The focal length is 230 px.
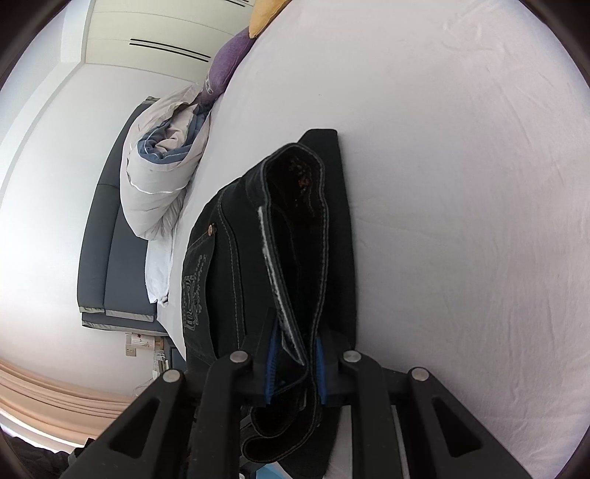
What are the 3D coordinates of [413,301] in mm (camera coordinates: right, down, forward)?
(49, 19, 83)

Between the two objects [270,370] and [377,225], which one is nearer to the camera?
[270,370]

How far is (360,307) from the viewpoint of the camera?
0.342ft

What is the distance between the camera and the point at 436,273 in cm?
7.6

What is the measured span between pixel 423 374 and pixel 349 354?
1.18 inches

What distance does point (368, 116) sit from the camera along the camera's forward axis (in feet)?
0.360

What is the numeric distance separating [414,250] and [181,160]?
815 mm

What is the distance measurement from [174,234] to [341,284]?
1.055 meters

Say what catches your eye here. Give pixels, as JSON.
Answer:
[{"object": "pants", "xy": [236, 265]}]

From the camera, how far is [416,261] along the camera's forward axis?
84 millimetres

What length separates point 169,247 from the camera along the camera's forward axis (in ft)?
3.257

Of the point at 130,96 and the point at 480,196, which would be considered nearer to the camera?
the point at 480,196

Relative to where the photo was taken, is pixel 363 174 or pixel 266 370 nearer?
pixel 266 370

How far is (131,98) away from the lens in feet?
4.529

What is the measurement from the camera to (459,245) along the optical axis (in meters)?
0.068

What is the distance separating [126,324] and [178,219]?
2.833 ft

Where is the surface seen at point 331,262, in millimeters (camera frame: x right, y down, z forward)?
(19, 4, 117)

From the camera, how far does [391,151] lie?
0.319ft
